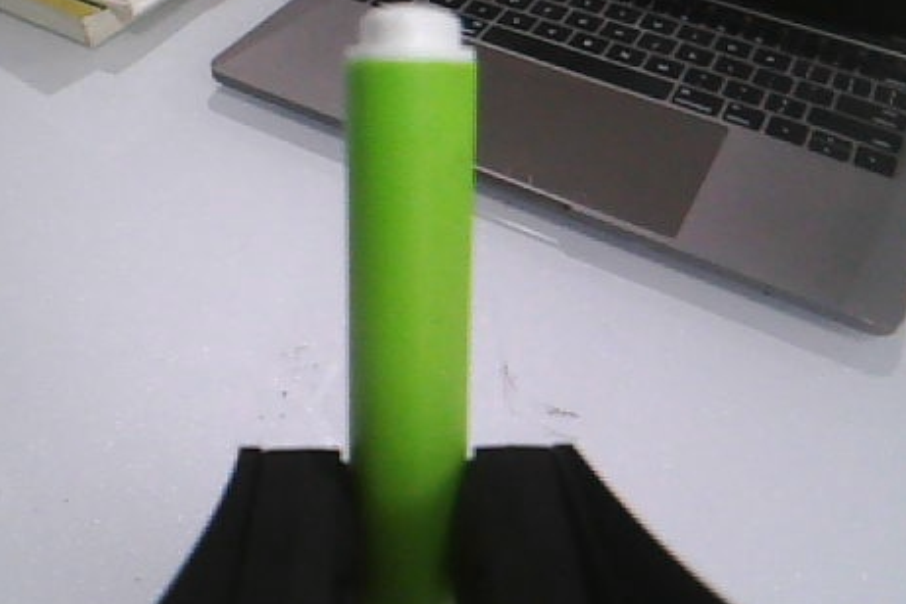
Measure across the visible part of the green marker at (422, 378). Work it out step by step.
Physical size ≈ 1.3 cm
Endpoints: (352, 378), (467, 378)
Size in the image = 467 - 352 = 115 px
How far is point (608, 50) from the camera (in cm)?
46.7
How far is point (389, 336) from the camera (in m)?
0.10
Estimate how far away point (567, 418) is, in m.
0.32
